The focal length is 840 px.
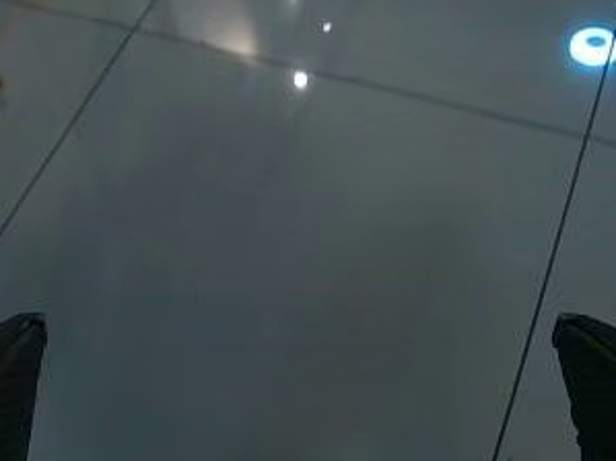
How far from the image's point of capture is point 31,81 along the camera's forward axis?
1043 millimetres

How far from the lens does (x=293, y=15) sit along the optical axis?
1086 mm

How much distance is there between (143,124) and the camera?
3.261 feet

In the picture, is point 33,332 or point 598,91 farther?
point 598,91

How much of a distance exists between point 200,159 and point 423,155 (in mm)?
250

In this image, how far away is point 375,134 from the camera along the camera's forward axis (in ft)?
3.168

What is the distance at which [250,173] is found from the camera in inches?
37.10

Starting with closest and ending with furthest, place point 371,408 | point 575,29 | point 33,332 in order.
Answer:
point 33,332 → point 371,408 → point 575,29

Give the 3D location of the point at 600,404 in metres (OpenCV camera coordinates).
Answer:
(0.035, 0.021, 0.105)

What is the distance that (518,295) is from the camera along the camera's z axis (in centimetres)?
85.7

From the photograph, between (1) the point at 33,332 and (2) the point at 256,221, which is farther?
(2) the point at 256,221

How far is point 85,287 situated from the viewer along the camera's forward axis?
875mm

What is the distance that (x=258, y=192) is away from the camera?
928 mm

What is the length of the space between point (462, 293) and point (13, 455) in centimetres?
79.0

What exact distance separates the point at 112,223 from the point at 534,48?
53.9 cm

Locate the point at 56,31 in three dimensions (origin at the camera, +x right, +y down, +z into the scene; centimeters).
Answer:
(-33.7, -26.7, 109.2)

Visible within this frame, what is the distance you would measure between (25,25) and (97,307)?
46.3cm

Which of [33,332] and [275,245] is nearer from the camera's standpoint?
[33,332]

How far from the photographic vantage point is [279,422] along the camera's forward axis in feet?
2.641

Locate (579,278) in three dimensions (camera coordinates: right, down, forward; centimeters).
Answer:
(26.8, 4.8, 86.5)

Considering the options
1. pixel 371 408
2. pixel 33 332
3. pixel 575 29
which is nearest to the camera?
pixel 33 332

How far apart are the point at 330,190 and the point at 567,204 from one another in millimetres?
247

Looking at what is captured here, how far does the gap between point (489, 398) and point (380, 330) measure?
12.0 centimetres
